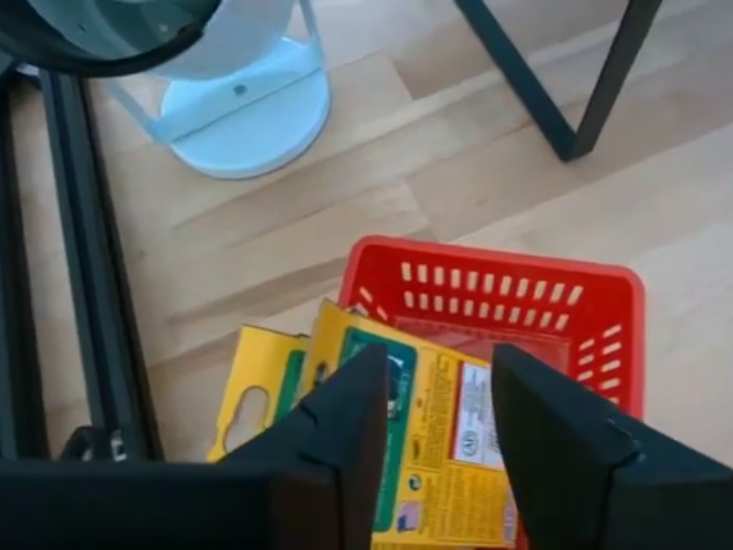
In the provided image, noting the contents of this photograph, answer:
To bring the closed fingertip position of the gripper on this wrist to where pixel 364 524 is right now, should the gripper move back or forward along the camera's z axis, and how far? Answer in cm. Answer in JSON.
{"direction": "back", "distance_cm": 3.1}

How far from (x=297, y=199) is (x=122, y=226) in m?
0.10

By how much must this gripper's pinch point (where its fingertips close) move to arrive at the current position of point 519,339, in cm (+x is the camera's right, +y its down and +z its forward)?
(5.8, 1.1, 12.5)

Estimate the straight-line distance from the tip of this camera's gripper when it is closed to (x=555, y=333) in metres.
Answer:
0.14

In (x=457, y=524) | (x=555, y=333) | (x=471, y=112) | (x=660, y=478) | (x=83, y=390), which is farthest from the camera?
(x=471, y=112)

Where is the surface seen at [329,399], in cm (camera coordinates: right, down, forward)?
(-0.6, 1.9, 7.6)

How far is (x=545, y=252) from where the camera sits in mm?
249

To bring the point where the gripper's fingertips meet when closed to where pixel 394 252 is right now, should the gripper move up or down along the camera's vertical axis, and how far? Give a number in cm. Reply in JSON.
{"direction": "up", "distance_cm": 2.9}

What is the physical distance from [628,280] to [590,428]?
0.435 ft

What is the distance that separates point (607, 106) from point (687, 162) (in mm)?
69

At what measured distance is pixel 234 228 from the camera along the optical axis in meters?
0.28

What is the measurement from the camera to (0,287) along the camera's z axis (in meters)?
0.27

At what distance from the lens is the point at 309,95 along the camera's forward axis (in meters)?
0.30

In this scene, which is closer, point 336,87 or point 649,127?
point 649,127

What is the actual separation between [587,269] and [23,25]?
21.5 centimetres

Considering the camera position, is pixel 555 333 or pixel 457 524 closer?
pixel 457 524

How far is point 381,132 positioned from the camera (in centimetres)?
29.3

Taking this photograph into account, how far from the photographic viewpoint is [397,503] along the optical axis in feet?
0.56

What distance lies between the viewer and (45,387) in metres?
0.26

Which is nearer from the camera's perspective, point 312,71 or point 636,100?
point 636,100

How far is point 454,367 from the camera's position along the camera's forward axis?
192mm

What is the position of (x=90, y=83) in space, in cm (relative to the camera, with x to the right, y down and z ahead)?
(-18.7, -13.0, 34.4)

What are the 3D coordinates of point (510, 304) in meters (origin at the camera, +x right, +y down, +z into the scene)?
(0.064, 0.013, 0.215)

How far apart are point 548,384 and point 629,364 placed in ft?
0.36

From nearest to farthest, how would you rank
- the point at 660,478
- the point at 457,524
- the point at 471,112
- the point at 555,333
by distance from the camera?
the point at 660,478 → the point at 457,524 → the point at 555,333 → the point at 471,112

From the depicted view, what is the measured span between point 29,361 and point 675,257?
1.097 feet

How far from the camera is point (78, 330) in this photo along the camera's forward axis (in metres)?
0.25
